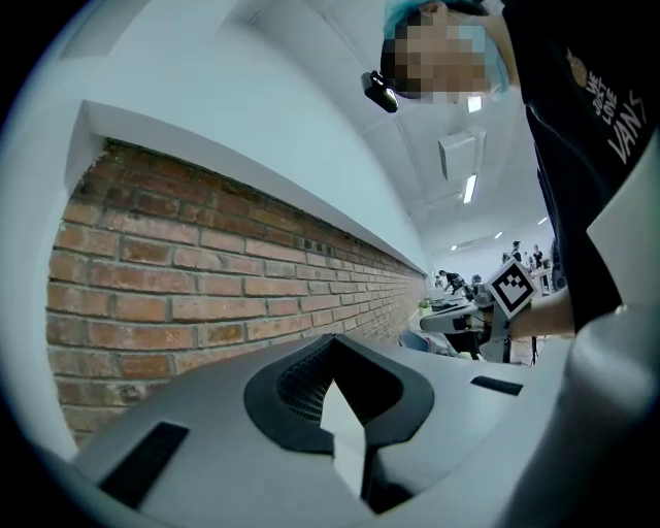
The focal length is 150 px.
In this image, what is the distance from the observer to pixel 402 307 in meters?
1.596

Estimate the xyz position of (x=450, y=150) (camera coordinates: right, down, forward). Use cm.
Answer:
(179.9, -173.3, 171.7)

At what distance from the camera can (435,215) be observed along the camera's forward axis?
4.068 m

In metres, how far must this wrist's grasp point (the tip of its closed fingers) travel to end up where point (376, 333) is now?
0.983

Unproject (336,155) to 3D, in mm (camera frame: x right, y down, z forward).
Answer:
(27, -579, 733)

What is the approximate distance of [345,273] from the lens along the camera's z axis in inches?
32.10

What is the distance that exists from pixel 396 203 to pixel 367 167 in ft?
3.587

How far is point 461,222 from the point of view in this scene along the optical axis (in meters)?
3.978

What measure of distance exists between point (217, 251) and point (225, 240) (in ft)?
0.126

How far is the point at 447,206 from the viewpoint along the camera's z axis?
147.24 inches

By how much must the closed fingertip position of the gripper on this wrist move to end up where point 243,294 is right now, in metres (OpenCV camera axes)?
(-0.243, 0.029, 0.273)

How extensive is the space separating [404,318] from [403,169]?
247.8 centimetres

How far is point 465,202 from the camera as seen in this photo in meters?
3.372

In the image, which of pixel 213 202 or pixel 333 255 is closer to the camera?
pixel 213 202

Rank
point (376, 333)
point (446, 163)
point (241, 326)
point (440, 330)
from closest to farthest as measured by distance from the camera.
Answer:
point (440, 330), point (241, 326), point (376, 333), point (446, 163)

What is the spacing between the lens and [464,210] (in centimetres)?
376.3

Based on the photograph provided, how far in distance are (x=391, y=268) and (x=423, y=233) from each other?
3888 millimetres

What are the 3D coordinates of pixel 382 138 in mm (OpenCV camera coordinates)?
(714, -1778, 1810)

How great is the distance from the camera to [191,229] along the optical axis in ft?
0.995

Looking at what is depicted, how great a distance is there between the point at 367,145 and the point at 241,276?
2.019m

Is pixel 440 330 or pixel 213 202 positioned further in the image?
pixel 213 202

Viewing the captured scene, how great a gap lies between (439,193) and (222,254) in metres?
4.201

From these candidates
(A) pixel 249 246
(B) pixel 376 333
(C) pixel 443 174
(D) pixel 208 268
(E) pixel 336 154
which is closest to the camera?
(D) pixel 208 268

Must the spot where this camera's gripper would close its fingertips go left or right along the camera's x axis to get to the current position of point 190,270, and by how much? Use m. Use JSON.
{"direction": "left", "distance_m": 0.334}

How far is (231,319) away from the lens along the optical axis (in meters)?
0.340

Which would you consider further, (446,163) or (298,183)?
(446,163)

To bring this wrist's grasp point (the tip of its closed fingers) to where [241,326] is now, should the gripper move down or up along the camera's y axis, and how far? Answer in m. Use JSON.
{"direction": "down", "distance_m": 0.108}
